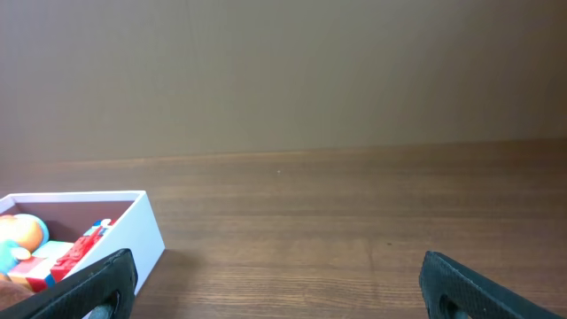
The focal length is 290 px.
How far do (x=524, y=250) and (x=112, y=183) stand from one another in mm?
664

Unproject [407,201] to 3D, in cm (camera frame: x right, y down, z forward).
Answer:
(19.2, 6.5, 43.2)

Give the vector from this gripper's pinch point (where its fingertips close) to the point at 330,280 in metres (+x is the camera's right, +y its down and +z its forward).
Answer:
(0.055, 0.099, 0.220)

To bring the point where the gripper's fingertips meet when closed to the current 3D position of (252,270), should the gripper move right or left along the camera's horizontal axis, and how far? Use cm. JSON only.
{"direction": "left", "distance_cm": 3.4}

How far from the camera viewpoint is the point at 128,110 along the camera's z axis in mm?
622

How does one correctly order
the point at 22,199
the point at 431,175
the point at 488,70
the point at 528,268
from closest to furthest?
the point at 528,268 → the point at 22,199 → the point at 431,175 → the point at 488,70

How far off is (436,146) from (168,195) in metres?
0.535

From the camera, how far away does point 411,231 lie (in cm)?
37.4

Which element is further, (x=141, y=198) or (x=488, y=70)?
(x=488, y=70)

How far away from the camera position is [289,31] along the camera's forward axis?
52.6 cm

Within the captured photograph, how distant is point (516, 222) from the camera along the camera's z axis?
0.371 metres

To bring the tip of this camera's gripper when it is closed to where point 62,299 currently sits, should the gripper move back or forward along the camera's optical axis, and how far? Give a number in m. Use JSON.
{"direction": "back", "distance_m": 0.031}

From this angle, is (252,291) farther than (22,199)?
No

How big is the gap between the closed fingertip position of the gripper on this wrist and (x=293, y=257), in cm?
27.1

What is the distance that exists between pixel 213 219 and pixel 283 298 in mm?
178

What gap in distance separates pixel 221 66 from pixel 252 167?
0.688 ft

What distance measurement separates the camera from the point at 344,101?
0.577m

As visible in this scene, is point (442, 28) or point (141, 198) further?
point (442, 28)

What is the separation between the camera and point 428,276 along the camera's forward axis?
0.299 feet

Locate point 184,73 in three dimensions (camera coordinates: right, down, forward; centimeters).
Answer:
(-19.3, -17.1, 57.6)

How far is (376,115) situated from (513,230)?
11.99 inches

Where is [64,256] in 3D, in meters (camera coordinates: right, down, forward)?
(-0.214, 0.097, 0.281)

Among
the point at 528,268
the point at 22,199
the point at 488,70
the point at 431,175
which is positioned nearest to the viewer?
the point at 528,268

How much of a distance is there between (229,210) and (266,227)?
75mm

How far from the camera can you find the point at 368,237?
0.370 metres

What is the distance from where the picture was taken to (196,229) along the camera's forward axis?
0.418 metres

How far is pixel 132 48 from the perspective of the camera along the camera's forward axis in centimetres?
56.1
